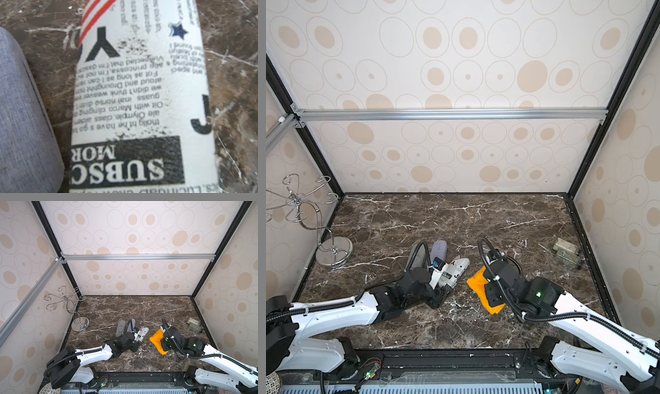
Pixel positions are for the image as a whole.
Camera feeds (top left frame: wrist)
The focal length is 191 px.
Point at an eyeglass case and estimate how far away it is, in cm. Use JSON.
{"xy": [140, 116], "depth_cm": 7.4}
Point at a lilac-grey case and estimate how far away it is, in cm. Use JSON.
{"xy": [0, 122], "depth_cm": 14.2}
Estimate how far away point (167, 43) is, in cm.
8.2
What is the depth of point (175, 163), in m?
0.068
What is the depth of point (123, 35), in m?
0.085
